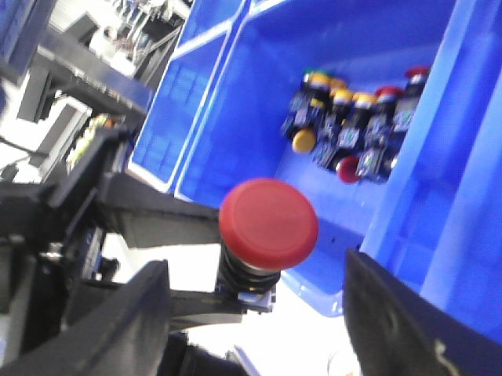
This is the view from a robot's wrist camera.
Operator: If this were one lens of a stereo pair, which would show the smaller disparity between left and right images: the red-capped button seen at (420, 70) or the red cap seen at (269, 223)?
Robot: The red-capped button
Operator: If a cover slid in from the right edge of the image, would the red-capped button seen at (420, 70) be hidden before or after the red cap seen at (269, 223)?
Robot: Before
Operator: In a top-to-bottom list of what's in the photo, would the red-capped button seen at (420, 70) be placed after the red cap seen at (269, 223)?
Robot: No
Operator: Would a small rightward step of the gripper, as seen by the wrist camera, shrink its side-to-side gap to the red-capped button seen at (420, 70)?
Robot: Yes
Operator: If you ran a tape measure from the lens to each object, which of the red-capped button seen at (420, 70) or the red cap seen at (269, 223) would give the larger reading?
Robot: The red-capped button
